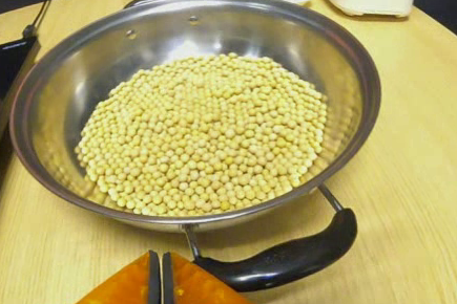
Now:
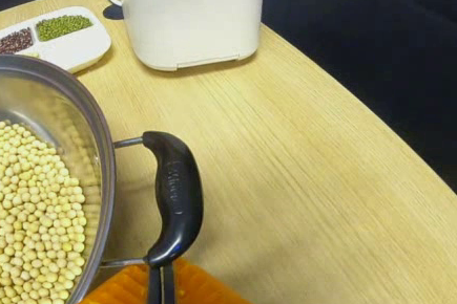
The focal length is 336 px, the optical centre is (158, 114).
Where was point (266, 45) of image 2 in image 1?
[414, 14]
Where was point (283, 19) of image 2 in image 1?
hidden
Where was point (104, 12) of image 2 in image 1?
out of view
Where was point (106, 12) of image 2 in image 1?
out of view
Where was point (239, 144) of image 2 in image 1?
[403, 58]
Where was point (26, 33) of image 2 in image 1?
out of view
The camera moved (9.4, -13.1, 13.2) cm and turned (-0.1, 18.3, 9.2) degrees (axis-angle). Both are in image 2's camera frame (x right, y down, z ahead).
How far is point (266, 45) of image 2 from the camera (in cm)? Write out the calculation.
Same point in image 1: (414, 14)
Lens distortion: too large to triangulate
Depth ≈ 33.5 cm
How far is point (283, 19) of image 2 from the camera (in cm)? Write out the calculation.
Same point in image 1: hidden, so can't triangulate
Depth ≈ 75.2 cm
